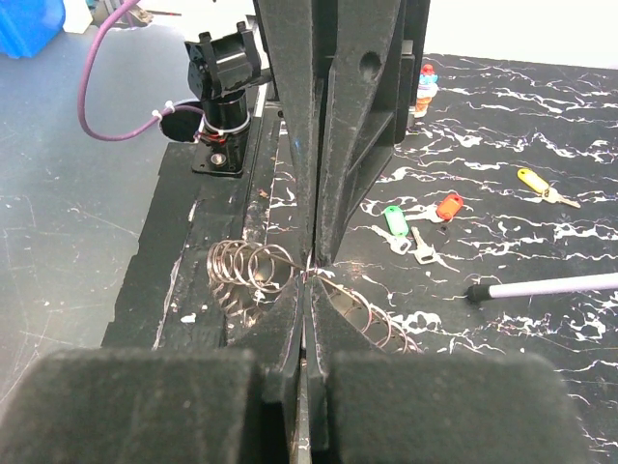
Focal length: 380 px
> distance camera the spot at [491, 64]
70.2 centimetres
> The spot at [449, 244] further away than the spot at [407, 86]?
yes
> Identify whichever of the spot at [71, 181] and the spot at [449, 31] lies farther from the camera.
the spot at [449, 31]
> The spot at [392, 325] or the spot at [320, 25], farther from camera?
the spot at [392, 325]
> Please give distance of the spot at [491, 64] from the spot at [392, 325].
57.0 centimetres
